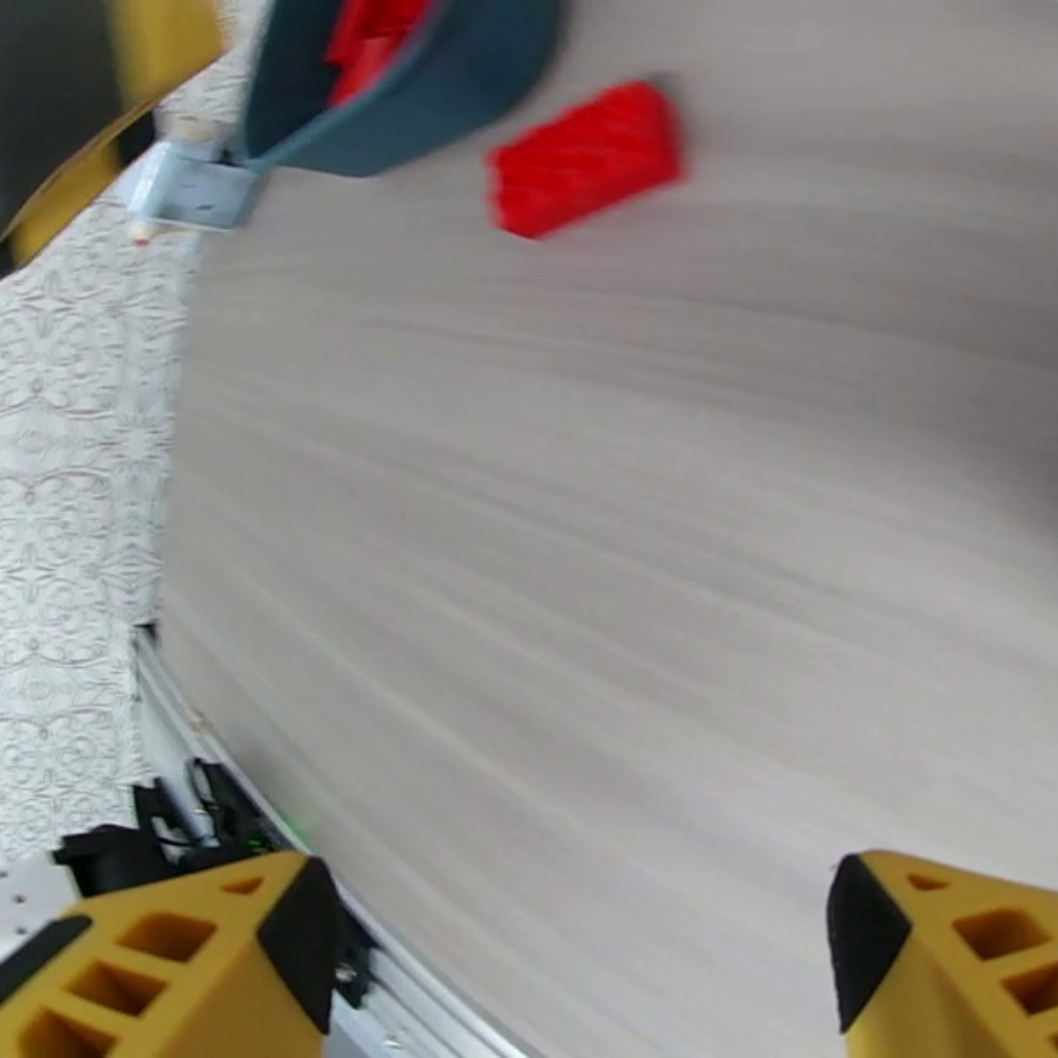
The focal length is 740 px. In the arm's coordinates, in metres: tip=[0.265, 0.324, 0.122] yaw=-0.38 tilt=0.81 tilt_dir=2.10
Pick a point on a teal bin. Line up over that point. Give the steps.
Teal bin: pixel (472, 56)
Where the gripper would land: (880, 720)
Offset right in the image: about -0.107 m
Offset up in the image: about 0.208 m
Image right, in the arm's axes = (cos(yaw), sin(yaw)) = (cos(-0.38), sin(-0.38)) = (0.929, -0.371)
Image up, in the arm's axes = (-sin(yaw), cos(yaw)) = (0.371, 0.929)
Move = offset right * image right + offset up * image up = -0.107 * (0.929, -0.371) + 0.208 * (0.371, 0.929) = (-0.022, 0.233) m
New position = tip + move = (0.265, 0.324) + (-0.022, 0.233) = (0.243, 0.557) m
Distance to move = sqrt((-0.022)^2 + 0.233^2) = 0.234 m
Lined up before the move (within 0.02 m)? 0.234 >= 0.02, so no
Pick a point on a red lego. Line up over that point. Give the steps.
Red lego: pixel (611, 148)
Where the gripper would land: (880, 720)
Offset right in the image: about -0.066 m
Offset up in the image: about 0.162 m
Image right, in the arm's axes = (cos(yaw), sin(yaw)) = (cos(-0.38), sin(-0.38)) = (0.929, -0.371)
Image up, in the arm's axes = (-sin(yaw), cos(yaw)) = (0.371, 0.929)
Move = offset right * image right + offset up * image up = -0.066 * (0.929, -0.371) + 0.162 * (0.371, 0.929) = (-0.001, 0.175) m
New position = tip + move = (0.265, 0.324) + (-0.001, 0.175) = (0.264, 0.499) m
Distance to move = sqrt((-0.001)^2 + 0.175^2) = 0.175 m
Lined up before the move (within 0.02 m)? 0.175 >= 0.02, so no
